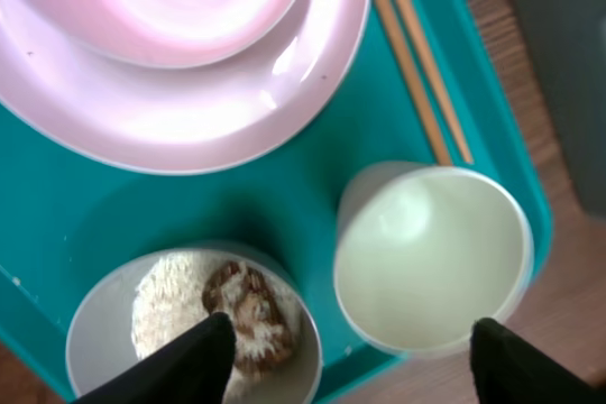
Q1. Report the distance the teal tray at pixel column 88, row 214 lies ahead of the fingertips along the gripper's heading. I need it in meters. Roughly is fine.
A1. 0.11

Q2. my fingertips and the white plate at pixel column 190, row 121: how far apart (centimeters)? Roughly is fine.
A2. 15

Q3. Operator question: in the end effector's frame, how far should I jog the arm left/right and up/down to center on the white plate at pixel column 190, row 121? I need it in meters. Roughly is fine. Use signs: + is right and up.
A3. [-0.09, 0.03]

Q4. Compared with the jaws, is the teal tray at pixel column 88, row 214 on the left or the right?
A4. left

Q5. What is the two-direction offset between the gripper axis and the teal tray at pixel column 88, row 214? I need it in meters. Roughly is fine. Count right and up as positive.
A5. [-0.15, -0.02]

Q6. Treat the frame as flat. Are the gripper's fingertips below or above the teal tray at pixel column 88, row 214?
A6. below

